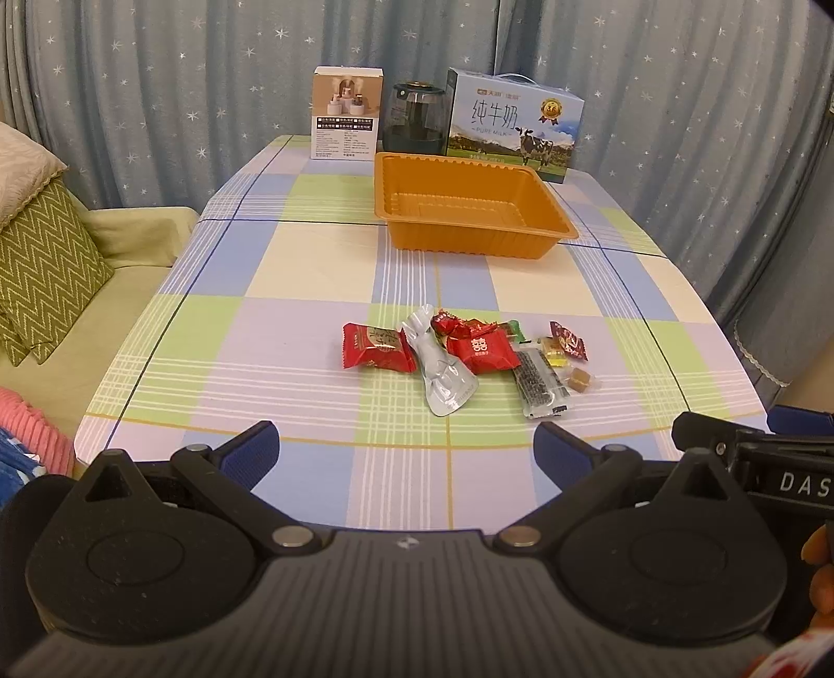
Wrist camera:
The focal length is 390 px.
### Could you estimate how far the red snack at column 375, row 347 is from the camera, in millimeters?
Approx. 341 mm

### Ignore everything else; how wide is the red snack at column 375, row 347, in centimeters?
Approx. 3.5 cm

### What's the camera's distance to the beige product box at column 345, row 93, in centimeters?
Approx. 63.6 cm

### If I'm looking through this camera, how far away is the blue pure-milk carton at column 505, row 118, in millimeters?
Approx. 680 mm

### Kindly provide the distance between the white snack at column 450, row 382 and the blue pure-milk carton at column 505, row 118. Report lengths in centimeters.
Approx. 60.4 cm

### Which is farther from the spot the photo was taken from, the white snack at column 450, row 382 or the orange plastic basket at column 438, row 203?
The orange plastic basket

